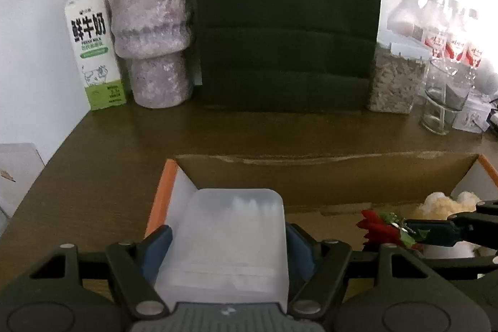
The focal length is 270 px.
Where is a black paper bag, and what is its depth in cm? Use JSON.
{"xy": [285, 16], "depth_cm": 31.8}
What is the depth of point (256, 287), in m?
0.101
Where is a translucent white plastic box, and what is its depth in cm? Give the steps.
Position in the image: (228, 246)
Endpoints: (168, 249), (286, 249)
Size in pixels = 286 - 168 = 118 px
Physical size ≈ 5.6 cm
Distance from the camera = focal length * physical size / size in pixels = 270 * 5.6 / 118 = 12.8 cm
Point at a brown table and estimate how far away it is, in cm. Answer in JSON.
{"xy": [145, 138], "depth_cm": 36.9}
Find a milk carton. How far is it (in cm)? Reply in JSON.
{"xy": [93, 45], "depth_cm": 37.3}
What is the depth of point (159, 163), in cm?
32.9
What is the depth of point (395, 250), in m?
0.081
